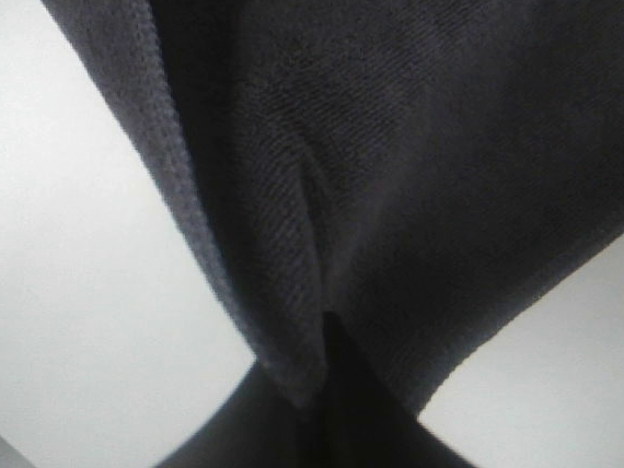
Could you work out the distance between pixel (512, 51) and pixel (102, 214) in centimeters? Reply in plain English. approx 18.4 cm
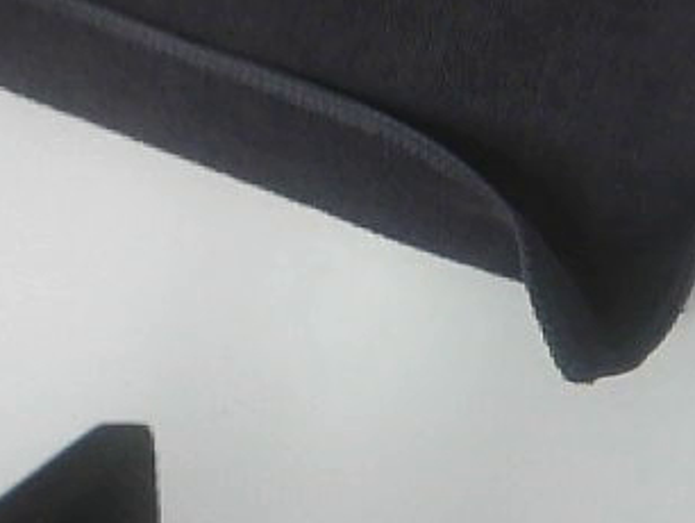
Could you work out the distance between pixel (89, 317) and pixel (12, 173) in centimeters? Reply in plain English. approx 5.1 cm
